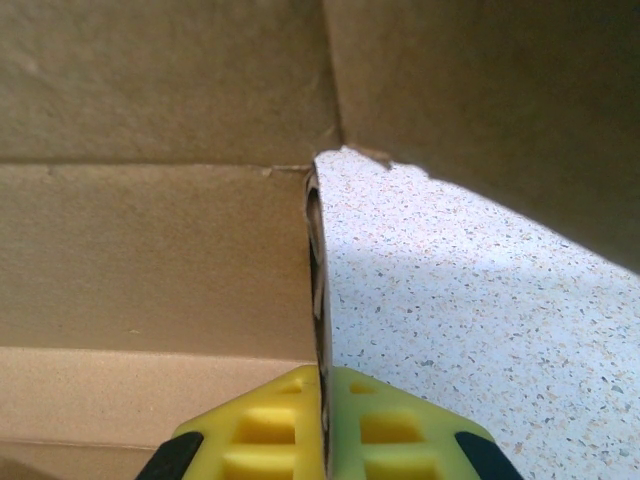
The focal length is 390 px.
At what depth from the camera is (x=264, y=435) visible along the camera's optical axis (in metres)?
0.073

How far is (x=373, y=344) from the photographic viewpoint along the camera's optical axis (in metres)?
0.238

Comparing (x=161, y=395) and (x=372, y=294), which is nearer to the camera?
(x=161, y=395)

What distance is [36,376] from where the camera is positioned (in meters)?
0.190

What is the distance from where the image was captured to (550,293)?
26.3cm

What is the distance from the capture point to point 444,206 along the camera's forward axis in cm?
33.8

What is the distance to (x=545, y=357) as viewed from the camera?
22.7 cm

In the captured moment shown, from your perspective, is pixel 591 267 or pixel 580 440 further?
pixel 591 267

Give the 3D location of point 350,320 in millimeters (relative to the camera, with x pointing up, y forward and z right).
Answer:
(-49, 251, 19)

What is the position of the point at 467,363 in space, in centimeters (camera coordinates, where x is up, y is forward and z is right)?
(-6.9, 22.6, 8.5)

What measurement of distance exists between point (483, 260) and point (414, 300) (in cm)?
6.8

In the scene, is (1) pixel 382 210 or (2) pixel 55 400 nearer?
(2) pixel 55 400

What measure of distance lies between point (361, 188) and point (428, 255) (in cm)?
10.0

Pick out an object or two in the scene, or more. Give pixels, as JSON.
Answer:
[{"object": "upright cardboard wall", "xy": [317, 259]}]

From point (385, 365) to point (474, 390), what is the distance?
0.163ft

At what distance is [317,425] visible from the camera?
66 mm

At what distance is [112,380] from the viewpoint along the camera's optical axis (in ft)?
0.624
